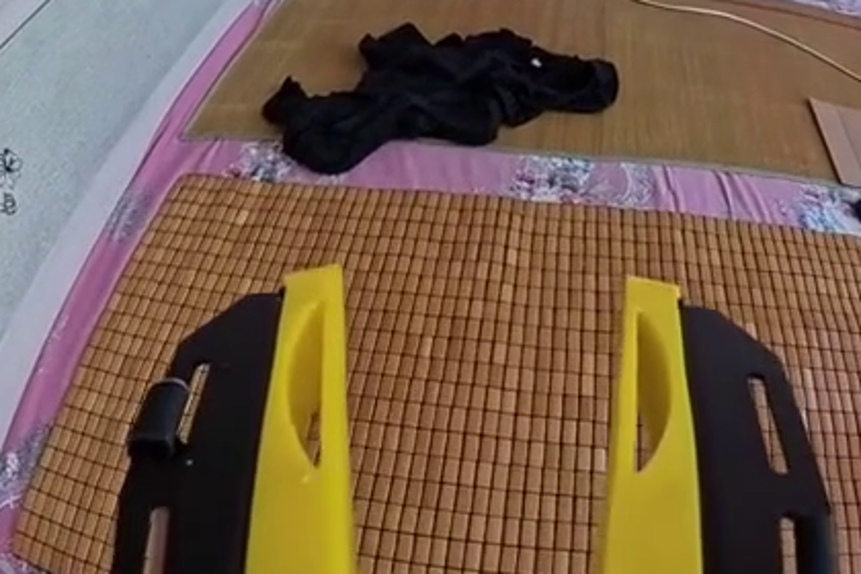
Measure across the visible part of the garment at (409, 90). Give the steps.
Actual size ~ 69.0 cm
Opposite edges: (267, 119), (578, 57)
Size in the image = sqrt((578 - 267)**2 + (119 - 57)**2) = 317 px
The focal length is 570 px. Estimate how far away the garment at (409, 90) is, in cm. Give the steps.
Distance from the camera = focal length * actual size / size in the image = 570 * 69.0 / 317 = 124.1 cm
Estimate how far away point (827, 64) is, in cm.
130.0
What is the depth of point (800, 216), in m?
1.017
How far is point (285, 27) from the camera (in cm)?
137.0
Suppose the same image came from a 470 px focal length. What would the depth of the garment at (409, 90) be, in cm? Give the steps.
Distance from the camera = focal length * actual size / size in the image = 470 * 69.0 / 317 = 102.3 cm
